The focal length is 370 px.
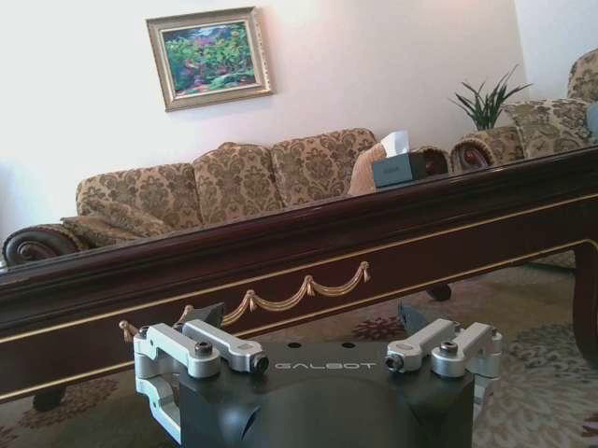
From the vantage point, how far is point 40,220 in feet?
8.124

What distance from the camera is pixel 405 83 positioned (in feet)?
9.411

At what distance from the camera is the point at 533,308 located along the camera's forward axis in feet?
3.983

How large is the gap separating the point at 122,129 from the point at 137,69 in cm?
43.6

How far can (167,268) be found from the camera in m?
0.610

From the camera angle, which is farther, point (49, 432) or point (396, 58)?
point (396, 58)

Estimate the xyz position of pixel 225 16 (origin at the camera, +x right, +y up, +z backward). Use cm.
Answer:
(-49.6, 152.7, -262.4)

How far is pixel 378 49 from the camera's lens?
282.8cm

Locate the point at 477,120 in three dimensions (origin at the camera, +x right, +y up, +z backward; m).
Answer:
(1.385, 0.800, -2.731)

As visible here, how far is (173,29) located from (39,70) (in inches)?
37.09

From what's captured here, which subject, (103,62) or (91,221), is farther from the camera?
(103,62)

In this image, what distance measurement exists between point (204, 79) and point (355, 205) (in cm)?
236.5

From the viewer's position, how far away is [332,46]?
2.770m

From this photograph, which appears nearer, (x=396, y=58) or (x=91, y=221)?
(x=91, y=221)

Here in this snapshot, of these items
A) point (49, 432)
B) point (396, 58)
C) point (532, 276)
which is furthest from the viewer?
point (396, 58)

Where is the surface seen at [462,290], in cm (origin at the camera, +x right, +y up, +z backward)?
(70.4, -26.9, -152.3)

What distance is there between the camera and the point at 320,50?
275.8cm

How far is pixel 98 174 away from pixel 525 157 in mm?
2565

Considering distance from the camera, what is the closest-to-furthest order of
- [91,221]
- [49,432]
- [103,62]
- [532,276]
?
[49,432]
[532,276]
[91,221]
[103,62]

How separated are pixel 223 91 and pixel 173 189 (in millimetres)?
855

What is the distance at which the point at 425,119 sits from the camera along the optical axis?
2900 millimetres

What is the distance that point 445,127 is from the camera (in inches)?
115.28

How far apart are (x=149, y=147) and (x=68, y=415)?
1.875m
